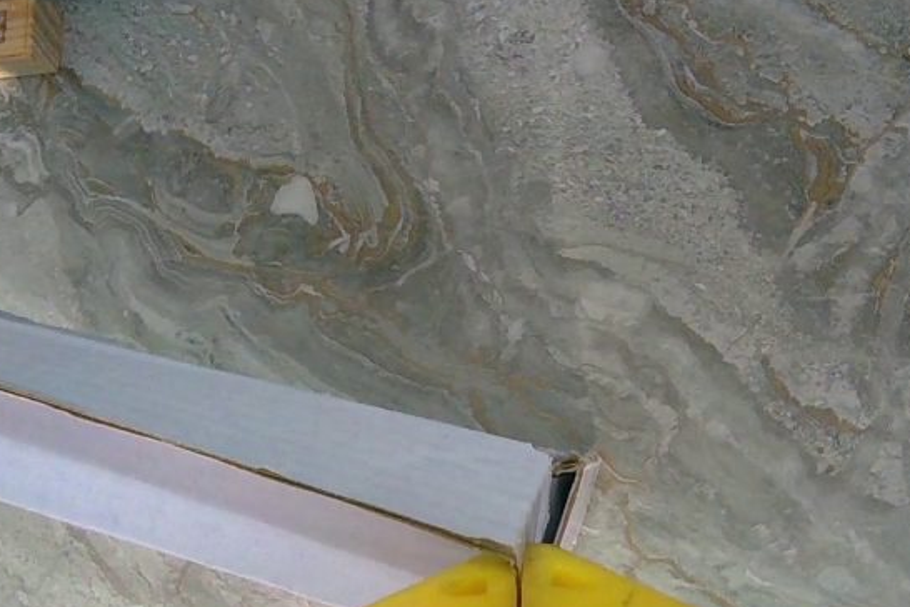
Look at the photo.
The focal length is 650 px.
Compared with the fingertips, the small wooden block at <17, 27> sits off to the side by 21.2 centimeters left.
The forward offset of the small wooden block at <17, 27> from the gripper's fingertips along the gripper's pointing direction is 23.9 centimeters.
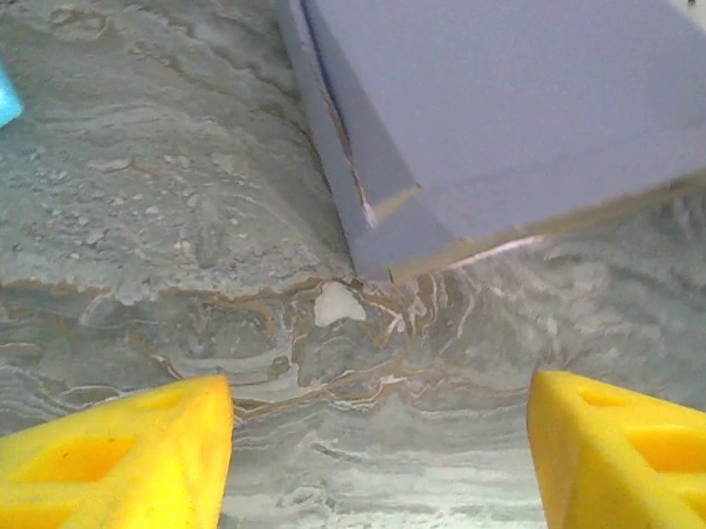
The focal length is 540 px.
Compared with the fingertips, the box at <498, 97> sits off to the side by 4.5 centimeters right.
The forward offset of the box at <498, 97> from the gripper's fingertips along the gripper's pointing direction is 12.8 centimeters.
